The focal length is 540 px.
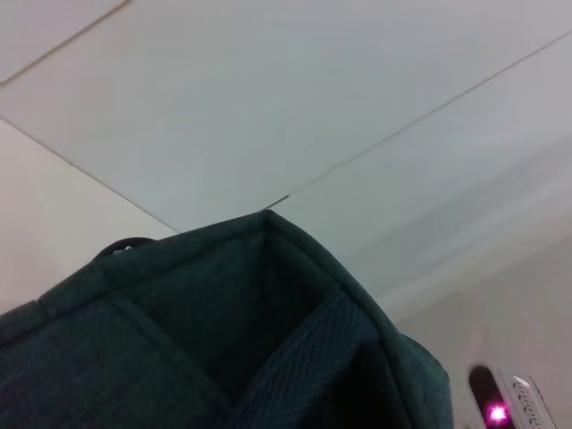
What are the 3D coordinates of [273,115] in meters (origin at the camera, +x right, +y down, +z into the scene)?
(-0.007, -0.109, 0.584)

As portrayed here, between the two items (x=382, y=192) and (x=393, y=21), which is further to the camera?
(x=382, y=192)

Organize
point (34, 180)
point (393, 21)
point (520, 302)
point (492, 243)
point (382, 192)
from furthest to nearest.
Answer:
point (520, 302)
point (492, 243)
point (382, 192)
point (393, 21)
point (34, 180)

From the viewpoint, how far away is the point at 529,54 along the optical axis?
678mm

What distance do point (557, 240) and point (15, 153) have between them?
153.5cm

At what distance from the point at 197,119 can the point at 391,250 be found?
63.5cm

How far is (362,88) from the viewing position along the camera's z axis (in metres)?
0.604

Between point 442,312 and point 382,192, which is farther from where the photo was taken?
point 442,312

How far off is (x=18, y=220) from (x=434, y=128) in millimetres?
535

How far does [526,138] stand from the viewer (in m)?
0.884

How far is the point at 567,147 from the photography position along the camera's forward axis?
97.6cm

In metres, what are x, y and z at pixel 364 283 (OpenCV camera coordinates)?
(0.184, 0.147, 1.194)

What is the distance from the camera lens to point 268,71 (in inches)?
20.68

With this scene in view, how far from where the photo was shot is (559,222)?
1403 millimetres

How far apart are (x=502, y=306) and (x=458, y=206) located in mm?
751

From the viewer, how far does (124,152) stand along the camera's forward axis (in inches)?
21.51

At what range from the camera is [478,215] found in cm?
111.1

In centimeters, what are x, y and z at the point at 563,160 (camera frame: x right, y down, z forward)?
(52.9, -10.6, 102.8)

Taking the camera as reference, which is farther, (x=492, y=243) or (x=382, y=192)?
(x=492, y=243)

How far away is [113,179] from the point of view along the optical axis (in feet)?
1.884

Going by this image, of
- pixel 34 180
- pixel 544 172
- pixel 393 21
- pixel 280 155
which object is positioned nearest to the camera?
pixel 34 180

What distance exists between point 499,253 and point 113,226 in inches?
44.93

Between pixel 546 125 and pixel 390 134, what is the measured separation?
32.2 cm
